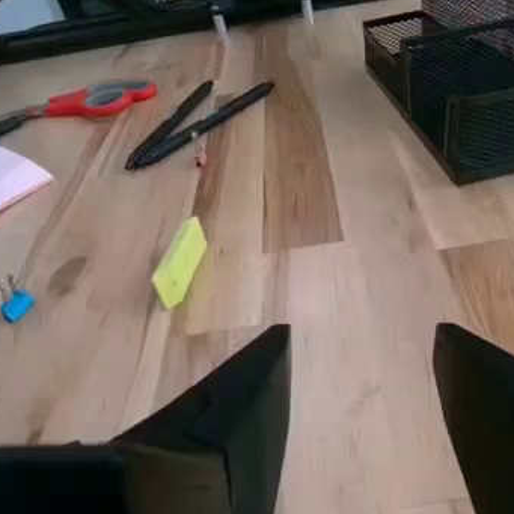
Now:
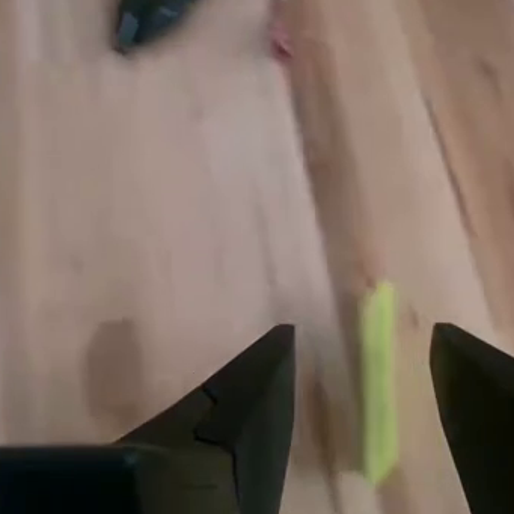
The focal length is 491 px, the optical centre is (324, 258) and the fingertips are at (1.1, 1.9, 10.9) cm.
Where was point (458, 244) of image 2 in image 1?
[257, 225]
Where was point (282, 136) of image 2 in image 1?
[189, 193]
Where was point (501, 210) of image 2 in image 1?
[285, 212]
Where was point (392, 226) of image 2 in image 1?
[226, 221]
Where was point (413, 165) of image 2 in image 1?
[247, 199]
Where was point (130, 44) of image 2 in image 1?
[133, 167]
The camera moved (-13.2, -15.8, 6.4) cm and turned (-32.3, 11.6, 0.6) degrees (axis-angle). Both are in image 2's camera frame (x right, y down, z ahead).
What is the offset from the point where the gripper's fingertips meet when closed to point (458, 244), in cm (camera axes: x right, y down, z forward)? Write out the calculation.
In image 1: (257, 225)
Lens distortion: small
With the camera's turn undone = (257, 225) rotated by (32.3, -11.6, -0.6) degrees = (116, -113)
Parallax in y = -113 - 244 = -357 px
Pixels from centre = -113 - 258 = -371 px
Depth = (focal length * move down - pixels from centre * move ahead) / parallax = (491 * (-15.8) - (-371) * 6.4) / (-357) = (-7757.8 - (-2374.4)) / (-357) = -5383.4 / (-357) = 15.1 cm
Right of the camera = (x - centre x) * depth / focal length = (458 - 324) * 15.1 / 491 = 4.1 cm
Down from the camera = (y - centre y) * depth / focal length = (244 - 258) * 15.1 / 491 = -0.4 cm
Offset = (right, down, depth) - fingertips = (4.1, -0.4, 15.1) - (1.1, 1.9, 10.9) = (3.0, -2.3, 4.2) cm
Between the fingers? no
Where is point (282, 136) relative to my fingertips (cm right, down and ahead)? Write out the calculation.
In image 1: (189, 193)
Lens distortion: small
With the camera's turn undone = (189, 193) rotated by (32.3, -11.6, -0.6) degrees = (5, -177)
Parallax in y = -177 - 136 = -313 px
Pixels from centre = -177 - 258 = -435 px
Depth = (focal length * move down - pixels from centre * move ahead) / parallax = (491 * (-15.8) - (-435) * 6.4) / (-313) = (-7757.8 - (-2784)) / (-313) = -4973.8 / (-313) = 15.9 cm
Right of the camera = (x - centre x) * depth / focal length = (282 - 324) * 15.9 / 491 = -1.4 cm
Down from the camera = (y - centre y) * depth / focal length = (136 - 258) * 15.9 / 491 = -4.0 cm
Offset = (right, down, depth) - fingertips = (-1.4, -4.0, 15.9) - (1.1, 1.9, 10.9) = (-2.5, -5.9, 5.0) cm
Between the fingers? no
